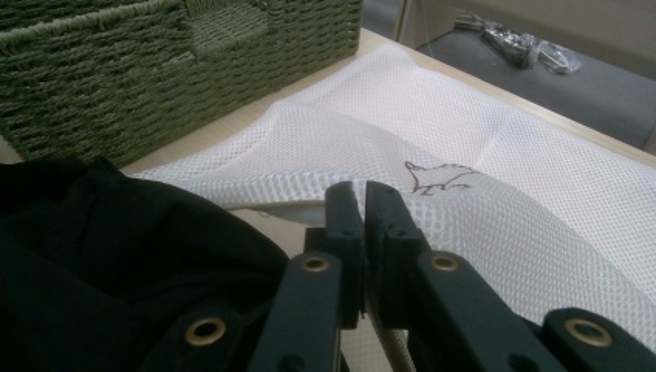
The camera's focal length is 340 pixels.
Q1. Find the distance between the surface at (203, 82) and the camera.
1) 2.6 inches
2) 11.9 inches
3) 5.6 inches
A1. 2

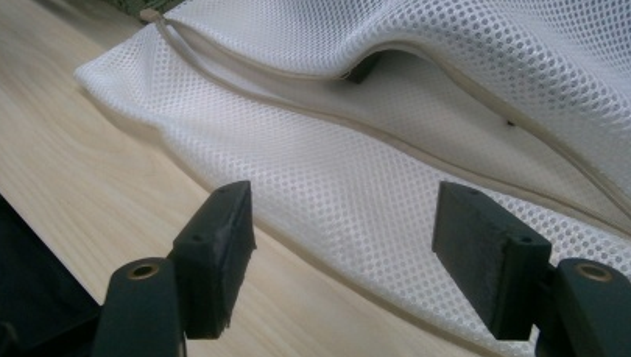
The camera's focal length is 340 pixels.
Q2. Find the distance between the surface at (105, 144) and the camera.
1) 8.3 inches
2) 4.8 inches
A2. 1

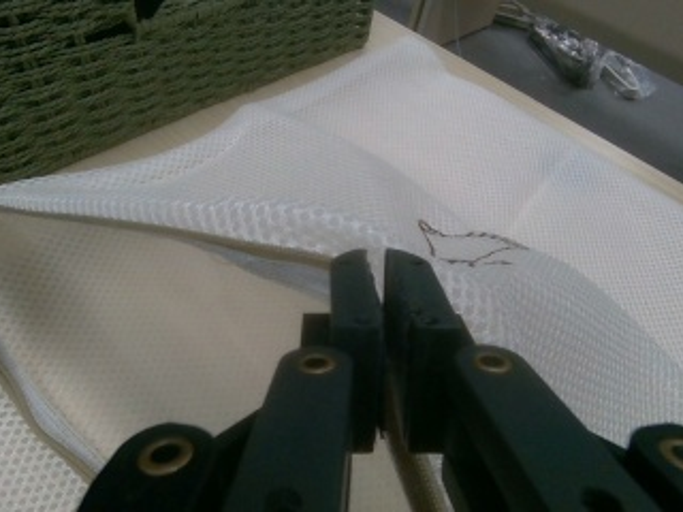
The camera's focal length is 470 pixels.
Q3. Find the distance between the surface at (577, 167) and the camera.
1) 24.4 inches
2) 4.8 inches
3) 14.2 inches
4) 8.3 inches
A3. 3

